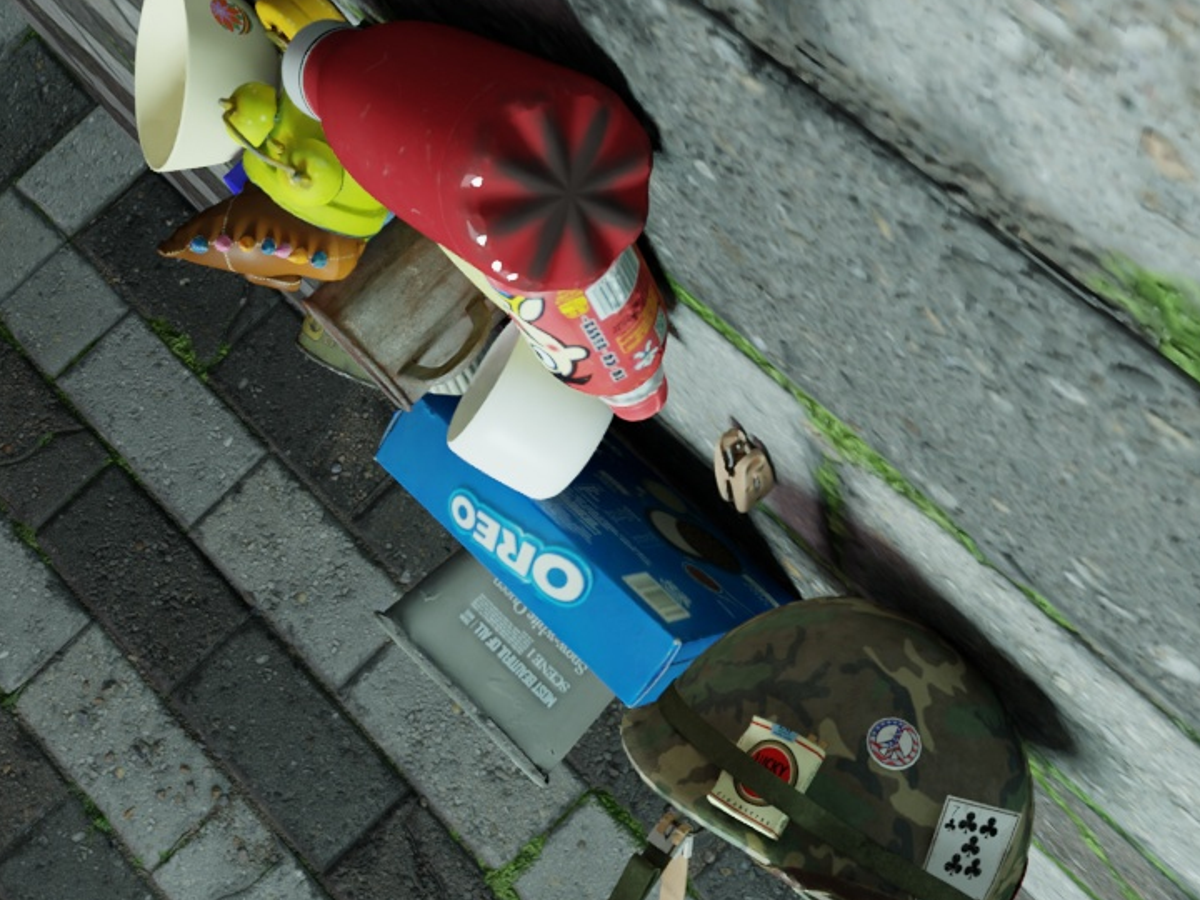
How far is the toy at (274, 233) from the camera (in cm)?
84.1
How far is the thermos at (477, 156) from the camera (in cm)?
58.4
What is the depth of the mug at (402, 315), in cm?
89.0
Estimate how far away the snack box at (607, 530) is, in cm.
98.1
